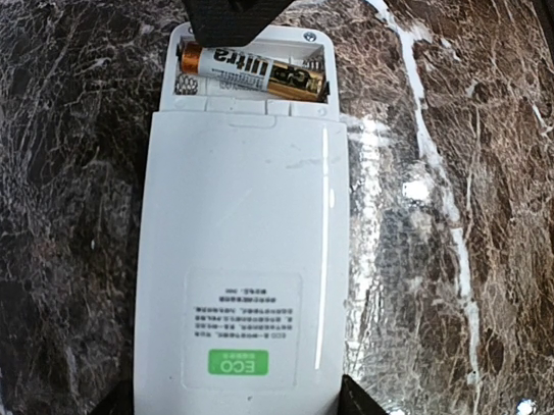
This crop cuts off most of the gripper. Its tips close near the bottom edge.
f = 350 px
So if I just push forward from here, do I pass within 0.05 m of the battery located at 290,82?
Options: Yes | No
No
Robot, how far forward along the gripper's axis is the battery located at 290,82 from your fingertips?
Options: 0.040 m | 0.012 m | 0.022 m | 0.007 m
0.040 m
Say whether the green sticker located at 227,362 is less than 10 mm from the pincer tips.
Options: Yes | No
No
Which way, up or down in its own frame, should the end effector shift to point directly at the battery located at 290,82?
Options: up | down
up
